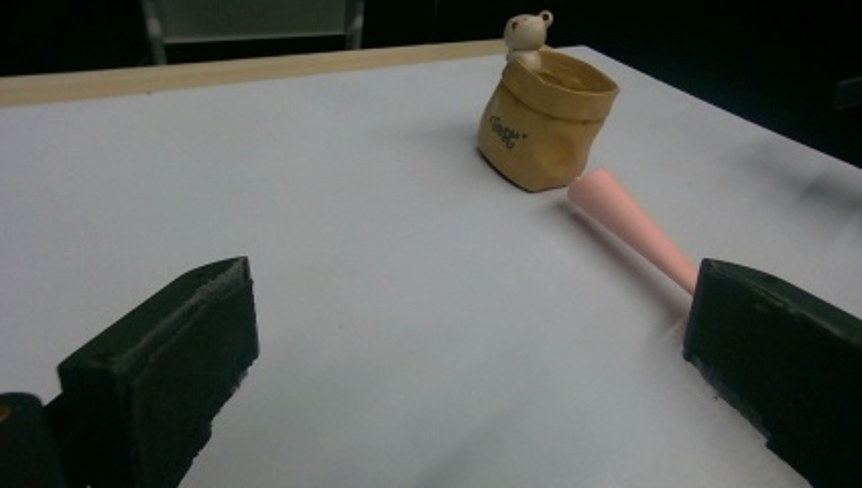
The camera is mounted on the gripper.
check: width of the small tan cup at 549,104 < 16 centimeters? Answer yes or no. Yes
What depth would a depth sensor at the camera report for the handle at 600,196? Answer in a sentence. It's about 27.8 centimeters away.
